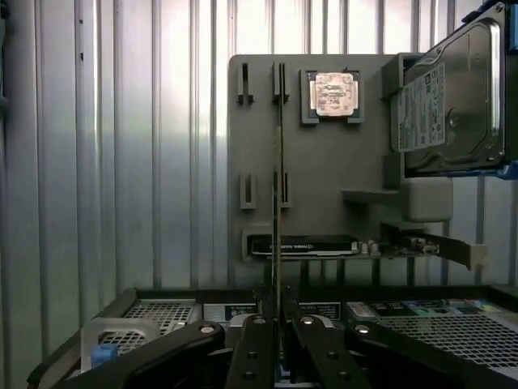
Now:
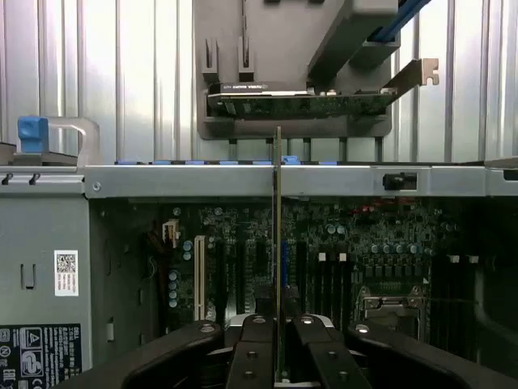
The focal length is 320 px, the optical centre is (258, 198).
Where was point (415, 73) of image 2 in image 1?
[464, 254]
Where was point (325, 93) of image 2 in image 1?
[368, 249]
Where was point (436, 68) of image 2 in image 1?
[485, 254]
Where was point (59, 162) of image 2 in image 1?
hidden
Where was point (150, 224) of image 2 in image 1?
hidden
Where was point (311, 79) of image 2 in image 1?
[345, 204]
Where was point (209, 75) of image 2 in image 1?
[247, 210]
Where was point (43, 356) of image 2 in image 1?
out of view
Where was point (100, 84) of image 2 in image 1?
[137, 211]
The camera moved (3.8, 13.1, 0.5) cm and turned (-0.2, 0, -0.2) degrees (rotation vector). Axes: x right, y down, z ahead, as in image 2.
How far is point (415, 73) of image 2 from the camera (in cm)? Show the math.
Same point in image 1: (464, 254)
Lens distortion: small
Without the rotation = (464, 254) rotated by (0.2, 0, 0.2) degrees = (464, 254)
Disparity in y = 254 - 73 = 181 px
Pixels from centre = 254 - 198 = 56 px
Depth = (focal length * move down - pixels from centre * move ahead) / disparity = (320 * 13.1 - 56 * 0.5) / 181 = (4192 - 28) / 181 = 4164 / 181 = 23.0 cm
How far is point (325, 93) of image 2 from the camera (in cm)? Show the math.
Same point in image 1: (368, 249)
Lens distortion: small
Without the rotation = (368, 249) rotated by (0.2, 0, 0.2) degrees = (368, 248)
Disparity in y = 248 - 93 = 155 px
Pixels from centre = 248 - 198 = 50 px
Depth = (focal length * move down - pixels from centre * move ahead) / disparity = (320 * 13.1 - 50 * 0.5) / 155 = (4192 - 25) / 155 = 4167 / 155 = 26.9 cm
